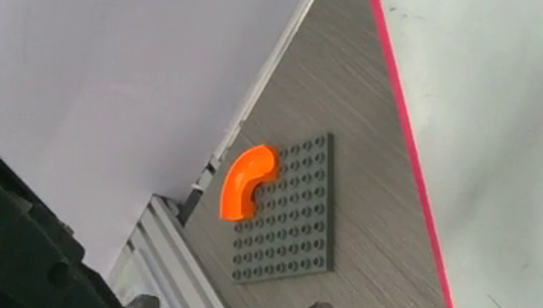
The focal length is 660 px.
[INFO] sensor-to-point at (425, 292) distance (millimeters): 496
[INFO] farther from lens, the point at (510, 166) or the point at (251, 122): point at (251, 122)
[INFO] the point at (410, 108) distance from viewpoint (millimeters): 323
